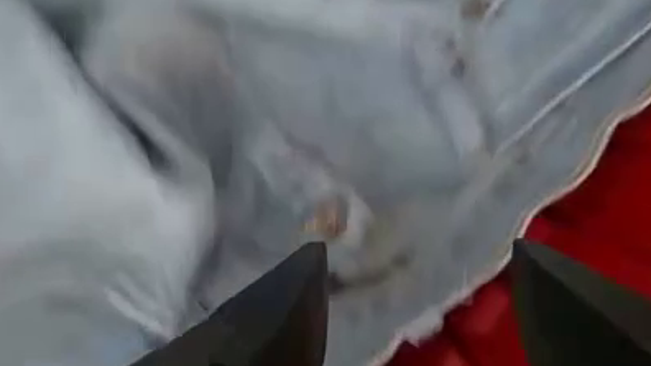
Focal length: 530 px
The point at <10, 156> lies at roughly 16.3 centimetres from the camera.
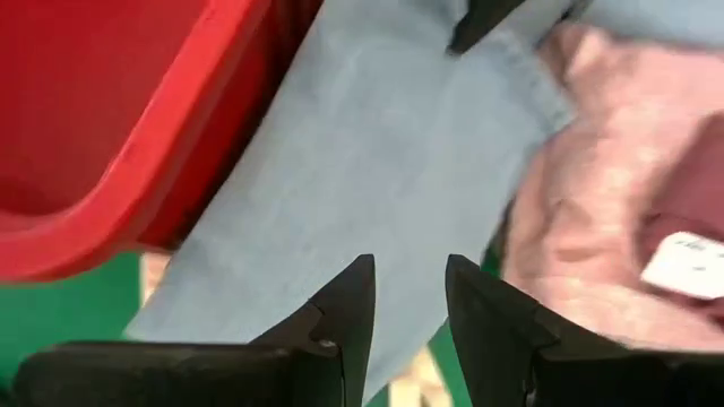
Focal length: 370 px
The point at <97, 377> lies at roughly 3.6 centimetres from the camera.
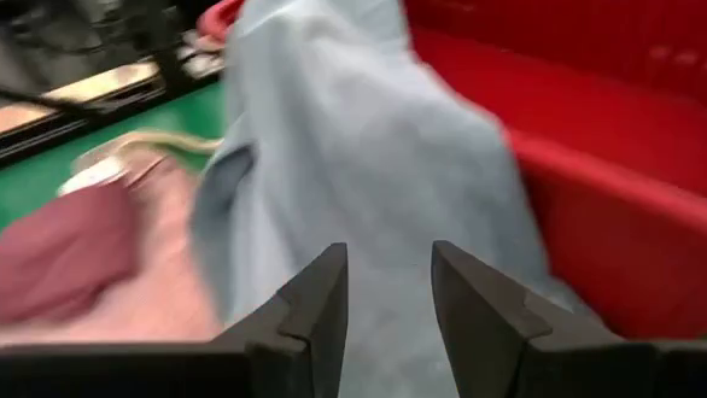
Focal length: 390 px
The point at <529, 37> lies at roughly 66.3 centimetres from the camera.
